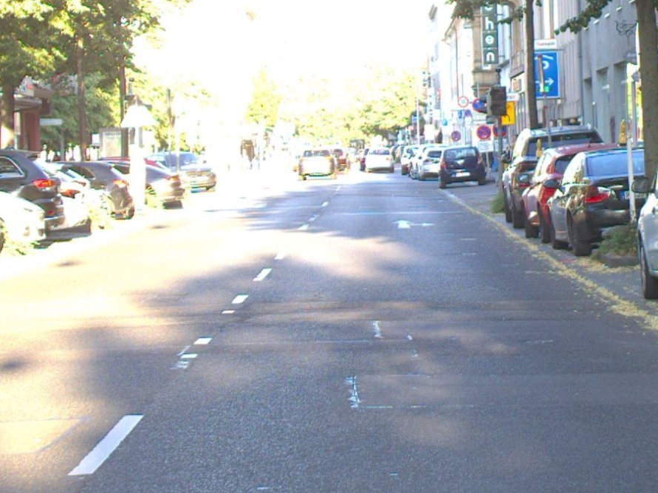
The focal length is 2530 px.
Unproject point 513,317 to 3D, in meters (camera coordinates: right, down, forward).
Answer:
(1.64, 0.62, 22.38)

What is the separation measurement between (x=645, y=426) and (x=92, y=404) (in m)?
3.62

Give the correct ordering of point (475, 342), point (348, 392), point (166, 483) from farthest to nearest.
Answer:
point (475, 342)
point (348, 392)
point (166, 483)

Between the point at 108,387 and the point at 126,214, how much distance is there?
117 ft

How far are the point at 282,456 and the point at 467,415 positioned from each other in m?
2.26

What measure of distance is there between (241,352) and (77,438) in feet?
17.9

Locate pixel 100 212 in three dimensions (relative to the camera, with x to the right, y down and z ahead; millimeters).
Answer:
(-4240, -629, 47144)

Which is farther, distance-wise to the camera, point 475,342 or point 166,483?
point 475,342

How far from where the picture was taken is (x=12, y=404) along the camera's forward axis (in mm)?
15692

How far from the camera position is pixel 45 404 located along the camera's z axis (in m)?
15.5

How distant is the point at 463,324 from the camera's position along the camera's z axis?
21.7 m

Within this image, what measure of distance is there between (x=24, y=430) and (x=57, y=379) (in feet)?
10.7

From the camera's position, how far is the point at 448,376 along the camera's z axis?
1676 cm

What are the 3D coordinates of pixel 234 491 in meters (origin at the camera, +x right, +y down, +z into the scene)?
(-0.42, 1.08, 11.23)

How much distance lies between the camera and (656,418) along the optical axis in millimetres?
14156

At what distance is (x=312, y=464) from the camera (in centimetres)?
1228

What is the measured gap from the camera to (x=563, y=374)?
1687cm

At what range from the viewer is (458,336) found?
2021 cm

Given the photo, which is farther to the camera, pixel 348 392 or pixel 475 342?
pixel 475 342

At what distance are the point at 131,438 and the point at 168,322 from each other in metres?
9.59

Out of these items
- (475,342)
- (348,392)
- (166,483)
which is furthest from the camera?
(475,342)

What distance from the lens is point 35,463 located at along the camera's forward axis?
12507 mm
